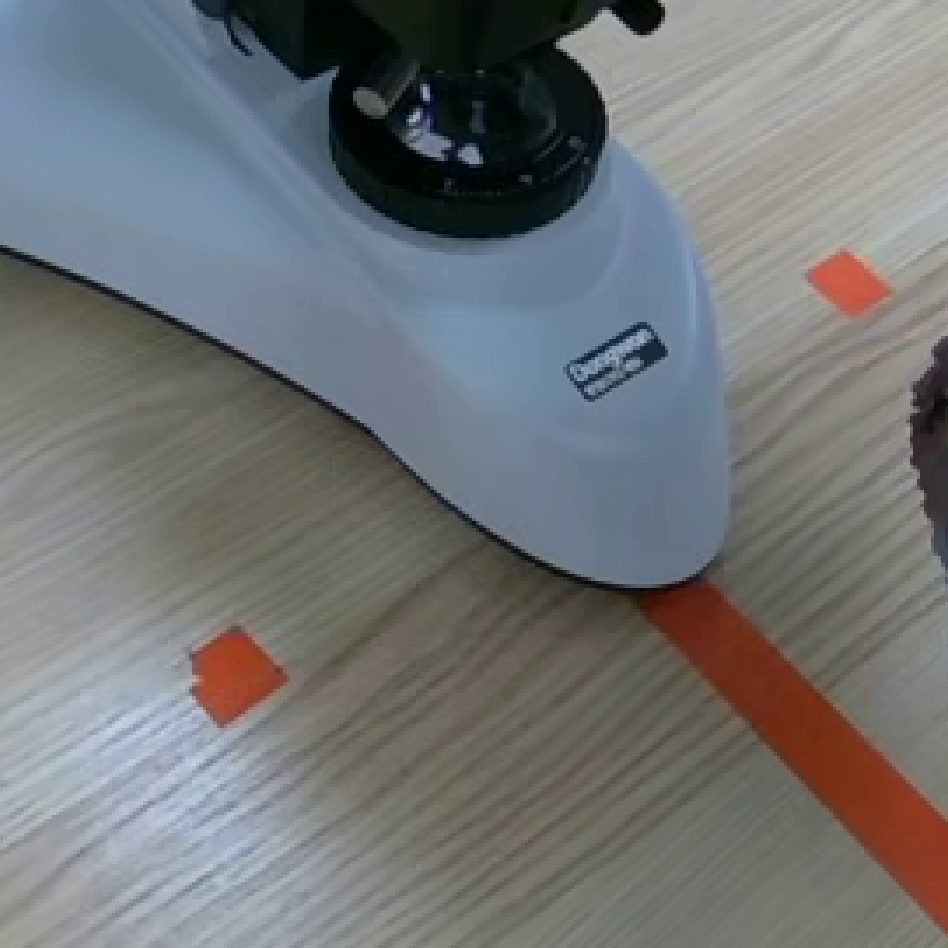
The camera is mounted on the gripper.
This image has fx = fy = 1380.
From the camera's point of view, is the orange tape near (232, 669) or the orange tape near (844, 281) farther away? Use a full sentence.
Looking at the orange tape near (844, 281) and the orange tape near (232, 669), the one further back is the orange tape near (844, 281).
